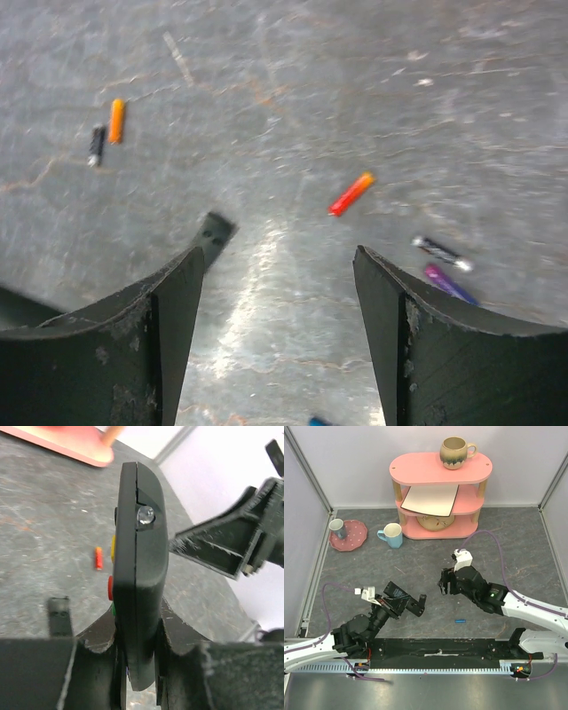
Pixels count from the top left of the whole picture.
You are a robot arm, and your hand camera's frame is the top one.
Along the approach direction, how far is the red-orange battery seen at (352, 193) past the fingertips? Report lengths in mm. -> 103 millimetres
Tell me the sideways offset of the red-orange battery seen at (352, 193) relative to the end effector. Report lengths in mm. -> right 59 millimetres
